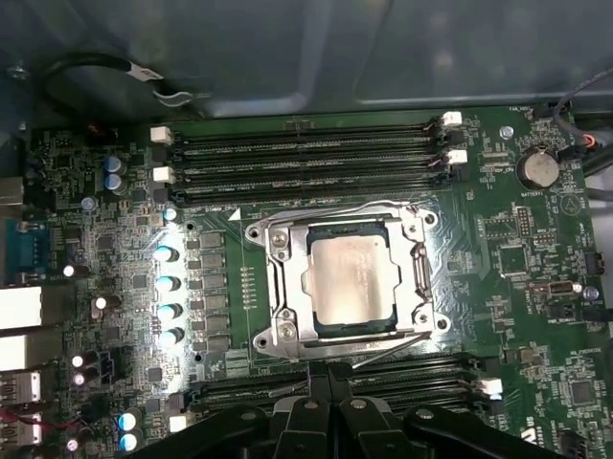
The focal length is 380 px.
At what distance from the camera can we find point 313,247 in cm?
19.1

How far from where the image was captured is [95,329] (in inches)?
7.30

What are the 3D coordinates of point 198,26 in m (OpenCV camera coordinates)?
(-0.038, -0.076, 0.137)

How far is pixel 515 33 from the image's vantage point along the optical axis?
0.503ft

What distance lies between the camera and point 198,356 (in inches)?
7.39

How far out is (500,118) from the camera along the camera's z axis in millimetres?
216

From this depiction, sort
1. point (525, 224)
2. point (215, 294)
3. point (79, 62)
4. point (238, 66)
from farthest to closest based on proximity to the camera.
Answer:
point (525, 224) → point (215, 294) → point (238, 66) → point (79, 62)

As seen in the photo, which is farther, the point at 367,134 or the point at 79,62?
the point at 367,134

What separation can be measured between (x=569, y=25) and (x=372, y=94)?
85 millimetres

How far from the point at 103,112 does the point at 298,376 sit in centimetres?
16.0

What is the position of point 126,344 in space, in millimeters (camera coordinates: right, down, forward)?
(-87, 55, 186)

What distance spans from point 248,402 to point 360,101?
16.3 cm

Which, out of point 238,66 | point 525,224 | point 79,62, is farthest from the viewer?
point 525,224

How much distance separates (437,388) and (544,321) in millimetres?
71

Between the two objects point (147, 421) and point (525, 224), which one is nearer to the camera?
point (147, 421)

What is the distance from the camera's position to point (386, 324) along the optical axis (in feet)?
0.636

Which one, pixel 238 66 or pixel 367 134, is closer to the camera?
pixel 238 66

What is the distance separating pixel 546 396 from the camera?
7.88 inches

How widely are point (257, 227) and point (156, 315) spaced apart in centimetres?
6.6

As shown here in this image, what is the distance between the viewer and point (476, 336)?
0.201 m

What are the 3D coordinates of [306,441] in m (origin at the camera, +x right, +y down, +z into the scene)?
(0.000, 0.049, 0.089)

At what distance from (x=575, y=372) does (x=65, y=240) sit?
0.905 ft

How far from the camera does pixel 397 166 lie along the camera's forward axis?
205mm
